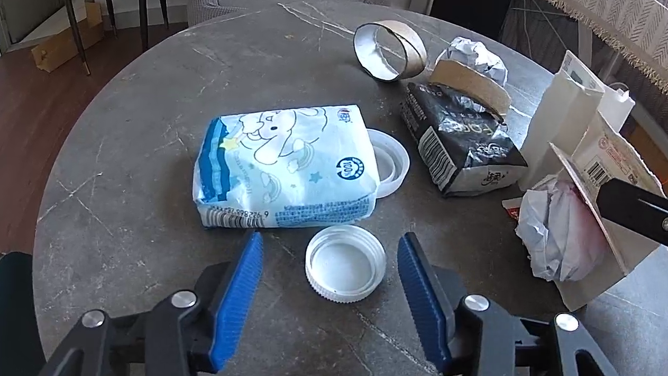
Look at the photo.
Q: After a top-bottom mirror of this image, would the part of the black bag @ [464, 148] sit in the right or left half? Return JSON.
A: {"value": "right"}
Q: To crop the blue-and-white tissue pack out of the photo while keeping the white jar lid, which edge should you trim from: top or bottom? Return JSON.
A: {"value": "top"}
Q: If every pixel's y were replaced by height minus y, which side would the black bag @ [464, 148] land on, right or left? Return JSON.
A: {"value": "right"}
